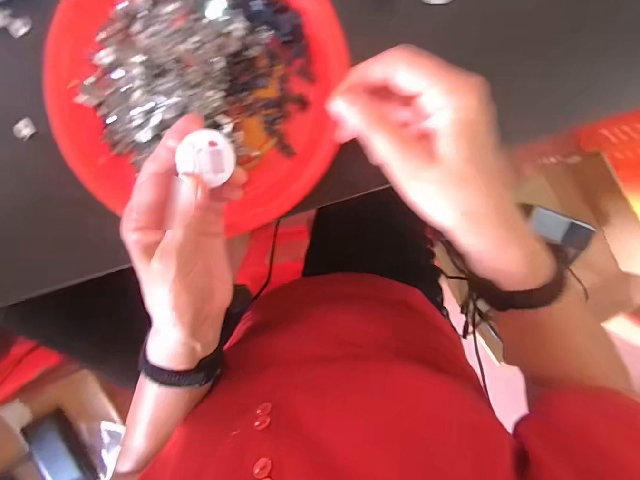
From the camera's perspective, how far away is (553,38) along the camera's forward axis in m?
0.428

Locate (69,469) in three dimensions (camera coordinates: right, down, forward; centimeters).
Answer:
(-44.9, 40.9, 63.5)

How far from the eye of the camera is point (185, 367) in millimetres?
273

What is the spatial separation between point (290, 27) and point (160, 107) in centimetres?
12.2

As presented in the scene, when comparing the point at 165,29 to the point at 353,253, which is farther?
the point at 353,253

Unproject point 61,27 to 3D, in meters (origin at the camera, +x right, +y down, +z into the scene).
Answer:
(-0.202, -0.166, 0.266)

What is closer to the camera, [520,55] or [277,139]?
[277,139]

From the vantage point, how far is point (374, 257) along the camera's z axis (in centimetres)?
57.7

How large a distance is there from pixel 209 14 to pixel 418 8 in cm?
33.9

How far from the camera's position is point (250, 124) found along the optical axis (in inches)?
11.50

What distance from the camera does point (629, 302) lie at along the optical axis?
2.194 feet

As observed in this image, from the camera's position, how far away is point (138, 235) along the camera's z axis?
223 mm

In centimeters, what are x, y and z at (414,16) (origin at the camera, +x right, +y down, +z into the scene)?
(13.4, -31.7, 48.6)

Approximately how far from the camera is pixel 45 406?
2.062 feet

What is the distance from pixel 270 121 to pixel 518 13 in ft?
1.259

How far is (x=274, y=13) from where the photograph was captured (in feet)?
0.896

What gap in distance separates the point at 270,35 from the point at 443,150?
184mm

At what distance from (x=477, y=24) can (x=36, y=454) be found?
993 millimetres

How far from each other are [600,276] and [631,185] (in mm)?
366

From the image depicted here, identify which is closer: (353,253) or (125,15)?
(125,15)

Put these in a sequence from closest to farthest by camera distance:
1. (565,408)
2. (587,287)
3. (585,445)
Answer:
(585,445) < (565,408) < (587,287)

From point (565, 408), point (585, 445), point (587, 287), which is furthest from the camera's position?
point (587, 287)

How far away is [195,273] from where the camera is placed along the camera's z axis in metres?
0.224
